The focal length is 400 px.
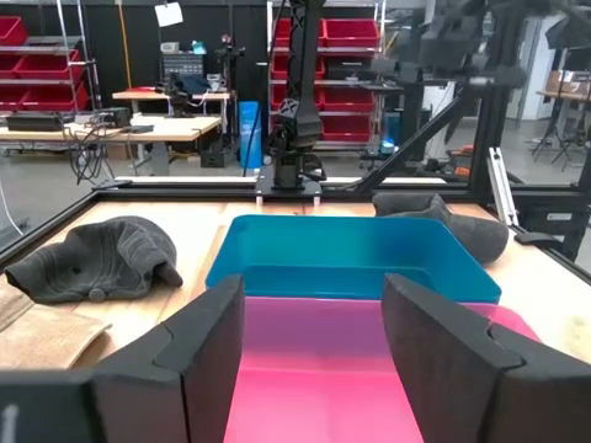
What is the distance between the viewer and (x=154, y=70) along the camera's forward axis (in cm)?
409.0

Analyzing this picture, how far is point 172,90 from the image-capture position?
3.034m

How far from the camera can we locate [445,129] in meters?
0.867

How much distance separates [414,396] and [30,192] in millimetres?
4368

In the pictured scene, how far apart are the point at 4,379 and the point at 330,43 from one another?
4204 millimetres

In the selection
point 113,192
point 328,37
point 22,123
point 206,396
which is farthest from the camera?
point 328,37

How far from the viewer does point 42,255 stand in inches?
17.70

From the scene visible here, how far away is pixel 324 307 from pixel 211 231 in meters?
0.386

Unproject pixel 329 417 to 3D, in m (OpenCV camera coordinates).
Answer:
(0.026, 0.151, 0.306)

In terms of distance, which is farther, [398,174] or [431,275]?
[398,174]

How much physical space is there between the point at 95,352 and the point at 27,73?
4631mm

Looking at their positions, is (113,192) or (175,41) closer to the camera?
(113,192)

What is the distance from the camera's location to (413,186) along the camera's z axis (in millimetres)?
873

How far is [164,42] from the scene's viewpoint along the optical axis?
4025mm

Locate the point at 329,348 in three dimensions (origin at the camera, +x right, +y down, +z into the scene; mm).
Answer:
(29, 110, 344)

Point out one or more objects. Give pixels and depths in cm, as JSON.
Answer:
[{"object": "pink bin", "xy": [313, 362], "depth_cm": 34.9}]

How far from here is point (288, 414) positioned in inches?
12.15

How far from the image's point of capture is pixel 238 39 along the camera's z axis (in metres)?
4.072
